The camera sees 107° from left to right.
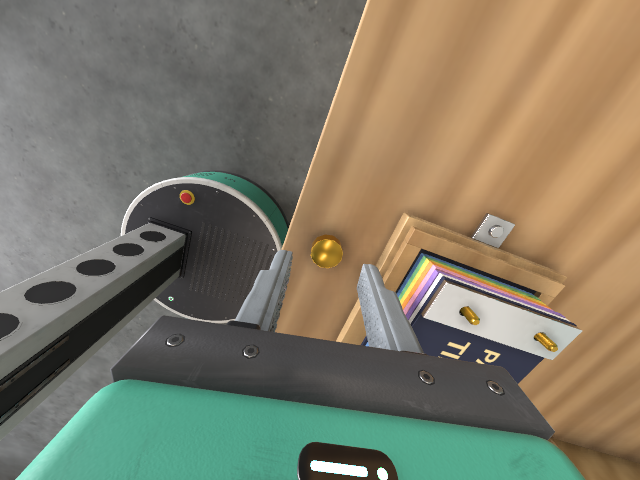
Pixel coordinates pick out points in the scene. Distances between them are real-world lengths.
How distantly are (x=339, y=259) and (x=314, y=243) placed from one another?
0.023m

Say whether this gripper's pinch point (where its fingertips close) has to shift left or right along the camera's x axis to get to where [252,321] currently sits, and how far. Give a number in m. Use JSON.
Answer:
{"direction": "left", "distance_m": 0.030}

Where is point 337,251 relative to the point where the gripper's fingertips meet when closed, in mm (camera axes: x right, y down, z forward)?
(9, -12, 17)

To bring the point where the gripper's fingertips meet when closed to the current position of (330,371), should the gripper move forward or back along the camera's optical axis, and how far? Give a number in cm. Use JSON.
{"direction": "back", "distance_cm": 9.9}

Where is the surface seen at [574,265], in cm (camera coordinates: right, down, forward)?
(21.2, 2.1, 19.9)

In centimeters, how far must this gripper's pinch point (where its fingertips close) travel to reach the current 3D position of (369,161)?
8.3

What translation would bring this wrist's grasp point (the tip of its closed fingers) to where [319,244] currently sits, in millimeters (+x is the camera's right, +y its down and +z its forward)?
(-4, -17, 16)

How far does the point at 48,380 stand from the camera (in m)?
0.435

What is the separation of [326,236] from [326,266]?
24 mm

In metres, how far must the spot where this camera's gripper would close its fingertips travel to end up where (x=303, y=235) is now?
0.042

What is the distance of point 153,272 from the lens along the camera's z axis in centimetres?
67.2

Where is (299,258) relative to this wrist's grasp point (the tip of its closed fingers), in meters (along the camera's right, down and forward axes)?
(-0.021, -0.005, 0.038)

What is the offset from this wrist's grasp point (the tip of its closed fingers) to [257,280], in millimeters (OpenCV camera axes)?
(-35, 0, -43)

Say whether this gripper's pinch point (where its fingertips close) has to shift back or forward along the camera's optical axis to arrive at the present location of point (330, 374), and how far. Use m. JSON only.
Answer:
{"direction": "back", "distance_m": 0.100}

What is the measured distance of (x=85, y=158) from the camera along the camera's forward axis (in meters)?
0.987

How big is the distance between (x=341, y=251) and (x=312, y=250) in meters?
0.022

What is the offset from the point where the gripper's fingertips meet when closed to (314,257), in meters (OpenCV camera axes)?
(-0.008, -0.007, 0.020)

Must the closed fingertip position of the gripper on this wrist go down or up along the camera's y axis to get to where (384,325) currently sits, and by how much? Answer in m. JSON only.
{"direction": "down", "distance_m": 0.017}

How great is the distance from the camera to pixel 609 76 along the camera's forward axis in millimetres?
149

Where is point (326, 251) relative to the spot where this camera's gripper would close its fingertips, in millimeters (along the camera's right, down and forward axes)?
(1, -12, 17)
